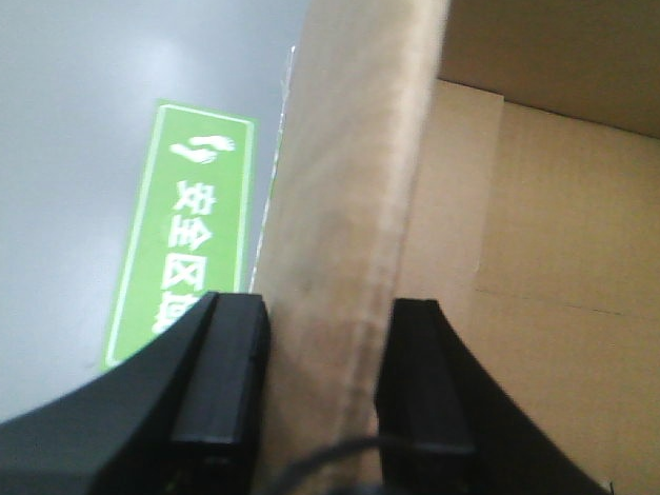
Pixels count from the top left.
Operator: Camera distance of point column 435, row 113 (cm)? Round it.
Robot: About 35 cm.
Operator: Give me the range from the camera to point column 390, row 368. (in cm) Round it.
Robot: I'd estimate 9 cm.
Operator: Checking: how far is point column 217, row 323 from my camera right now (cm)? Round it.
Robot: Roughly 10 cm from the viewpoint.
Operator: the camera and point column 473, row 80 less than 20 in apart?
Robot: Yes
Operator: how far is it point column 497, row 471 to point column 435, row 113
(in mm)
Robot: Just about 311 mm.
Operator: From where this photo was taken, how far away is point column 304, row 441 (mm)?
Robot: Somewhere near 79 mm.
